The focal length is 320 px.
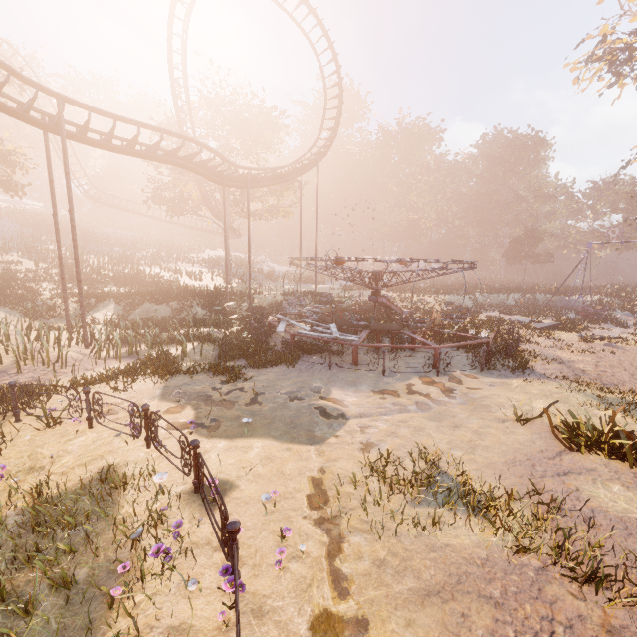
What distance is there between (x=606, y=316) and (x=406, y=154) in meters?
56.6

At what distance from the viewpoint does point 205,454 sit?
663 cm

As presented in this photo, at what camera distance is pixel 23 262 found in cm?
2870

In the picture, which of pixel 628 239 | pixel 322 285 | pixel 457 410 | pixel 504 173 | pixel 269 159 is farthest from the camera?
pixel 269 159

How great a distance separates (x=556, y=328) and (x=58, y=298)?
33.1 m

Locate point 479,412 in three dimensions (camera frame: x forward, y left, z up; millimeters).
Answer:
(8742, -4412, -2582)

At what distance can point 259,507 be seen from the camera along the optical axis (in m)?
5.22

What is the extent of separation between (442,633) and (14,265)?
36.7 m

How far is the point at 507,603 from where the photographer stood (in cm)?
384

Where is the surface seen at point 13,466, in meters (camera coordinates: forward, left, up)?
(6.23, 5.96, -2.89)

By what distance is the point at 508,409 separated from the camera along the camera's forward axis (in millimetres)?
8805

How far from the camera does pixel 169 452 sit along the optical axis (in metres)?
6.06

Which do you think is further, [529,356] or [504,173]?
[504,173]

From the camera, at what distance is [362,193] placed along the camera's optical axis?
68562mm

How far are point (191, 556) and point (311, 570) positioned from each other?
1.63 meters

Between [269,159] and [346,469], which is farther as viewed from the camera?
[269,159]

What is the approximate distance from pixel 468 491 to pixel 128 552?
17.1 feet

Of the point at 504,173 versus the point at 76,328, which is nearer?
the point at 76,328

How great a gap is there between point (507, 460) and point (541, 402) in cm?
380

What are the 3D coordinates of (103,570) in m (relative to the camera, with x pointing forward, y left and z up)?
(4.21, 2.85, -3.33)

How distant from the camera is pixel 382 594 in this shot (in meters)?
3.88

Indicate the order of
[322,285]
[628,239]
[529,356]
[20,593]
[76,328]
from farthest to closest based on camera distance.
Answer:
[628,239]
[322,285]
[76,328]
[529,356]
[20,593]

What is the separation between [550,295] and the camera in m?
34.8
